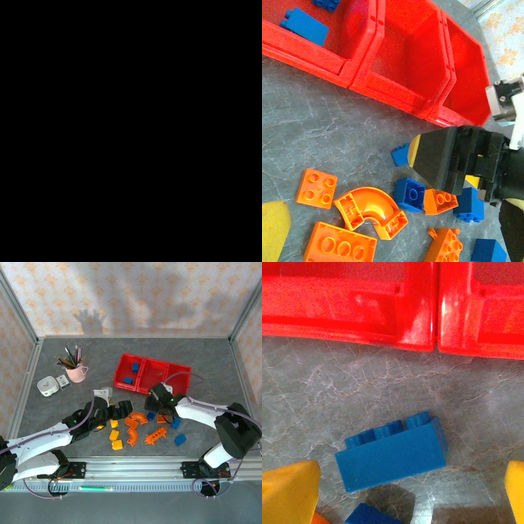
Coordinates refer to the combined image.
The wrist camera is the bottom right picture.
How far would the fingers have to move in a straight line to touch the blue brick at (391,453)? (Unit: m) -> 0.013 metres
